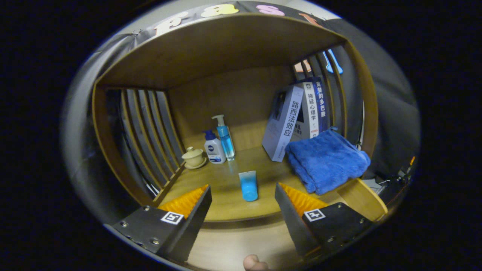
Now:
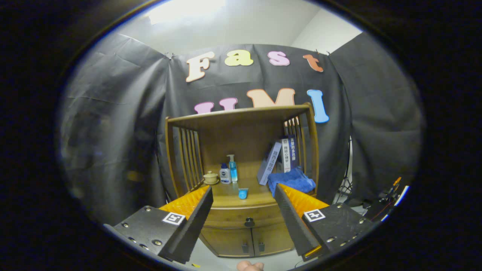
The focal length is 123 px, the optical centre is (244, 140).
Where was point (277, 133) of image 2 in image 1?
[287, 80]
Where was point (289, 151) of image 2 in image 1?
[316, 103]
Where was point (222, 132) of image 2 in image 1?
[201, 84]
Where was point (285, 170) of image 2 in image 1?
[312, 134]
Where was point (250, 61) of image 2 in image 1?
[235, 10]
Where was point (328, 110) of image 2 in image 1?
[340, 62]
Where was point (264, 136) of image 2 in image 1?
[266, 84]
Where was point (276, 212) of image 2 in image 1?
hidden
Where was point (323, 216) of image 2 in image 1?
on the gripper
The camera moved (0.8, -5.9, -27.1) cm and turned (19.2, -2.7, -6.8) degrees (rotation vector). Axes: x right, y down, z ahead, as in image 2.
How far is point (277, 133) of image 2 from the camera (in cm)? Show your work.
Match in image 1: (287, 80)
Lens distortion: too large to triangulate
Depth ≈ 77.1 cm
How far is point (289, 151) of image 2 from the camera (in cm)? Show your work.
Match in image 1: (316, 103)
Lens distortion: too large to triangulate
Depth ≈ 58.0 cm
